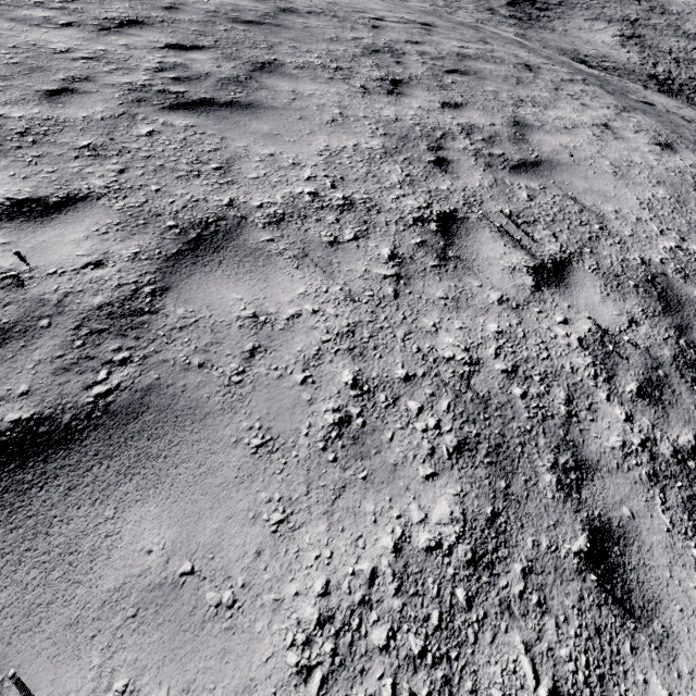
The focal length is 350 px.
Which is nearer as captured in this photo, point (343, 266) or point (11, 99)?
point (343, 266)

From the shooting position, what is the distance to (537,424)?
6.98 ft

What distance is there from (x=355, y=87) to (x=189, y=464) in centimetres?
588

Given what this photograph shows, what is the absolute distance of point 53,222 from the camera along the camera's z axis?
7.98 ft

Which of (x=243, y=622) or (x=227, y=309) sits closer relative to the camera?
(x=243, y=622)

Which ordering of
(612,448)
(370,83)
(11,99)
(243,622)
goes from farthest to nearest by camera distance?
1. (370,83)
2. (11,99)
3. (612,448)
4. (243,622)

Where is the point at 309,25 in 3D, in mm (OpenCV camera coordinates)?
(-799, -6674, 7203)

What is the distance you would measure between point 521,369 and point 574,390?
374mm

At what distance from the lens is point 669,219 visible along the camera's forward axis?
14.3ft

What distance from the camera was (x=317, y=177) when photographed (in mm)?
3465

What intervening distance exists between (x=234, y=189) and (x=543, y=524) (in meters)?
3.31

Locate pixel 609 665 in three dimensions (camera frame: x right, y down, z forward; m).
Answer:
(1.09, 1.32, 1.45)

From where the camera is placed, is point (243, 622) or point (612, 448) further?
point (612, 448)

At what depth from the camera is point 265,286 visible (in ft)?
7.95

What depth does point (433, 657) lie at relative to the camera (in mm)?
1367

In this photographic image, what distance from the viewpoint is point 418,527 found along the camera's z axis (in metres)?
1.65

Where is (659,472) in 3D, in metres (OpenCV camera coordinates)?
(1.86, 0.74, 2.07)

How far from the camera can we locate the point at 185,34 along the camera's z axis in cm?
534

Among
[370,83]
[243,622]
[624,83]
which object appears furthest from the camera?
[624,83]

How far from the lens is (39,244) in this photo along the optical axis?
7.50ft

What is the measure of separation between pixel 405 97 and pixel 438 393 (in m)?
5.38

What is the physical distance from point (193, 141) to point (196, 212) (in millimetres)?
1201

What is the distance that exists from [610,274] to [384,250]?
2.26m
